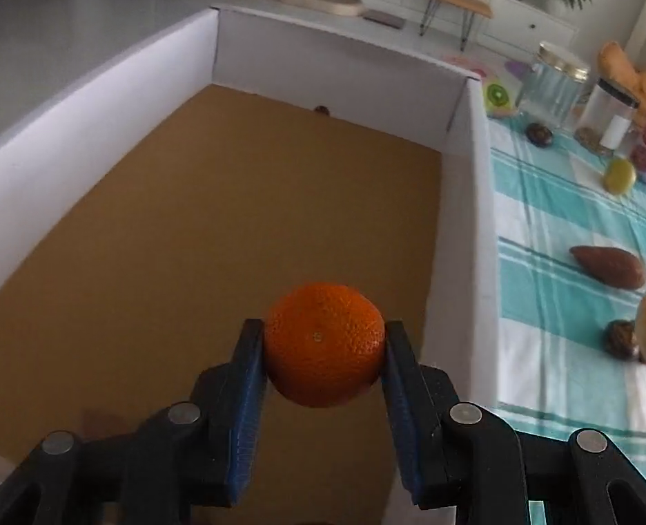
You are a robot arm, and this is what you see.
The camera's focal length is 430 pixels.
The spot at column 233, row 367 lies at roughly 0.10 m from the camera.
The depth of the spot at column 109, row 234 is 0.28 m.
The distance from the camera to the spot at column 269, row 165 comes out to 0.37 m.
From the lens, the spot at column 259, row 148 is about 0.39 m away.
